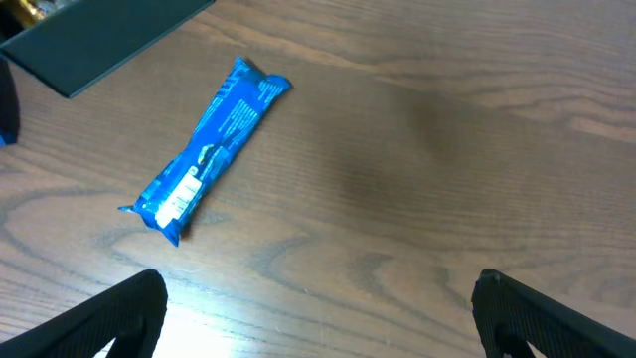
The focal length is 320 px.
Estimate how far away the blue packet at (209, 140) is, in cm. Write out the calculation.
Real size ≈ 16.7 cm
Edge pixels: (149, 226), (259, 71)
Size in the image = sqrt((259 - 149)^2 + (226 - 71)^2) = 190 px
Depth = focal length * real size / size in the image = 320 * 16.7 / 190 = 28.1 cm
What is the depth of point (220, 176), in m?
0.310
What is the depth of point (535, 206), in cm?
33.3
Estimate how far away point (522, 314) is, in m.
0.071
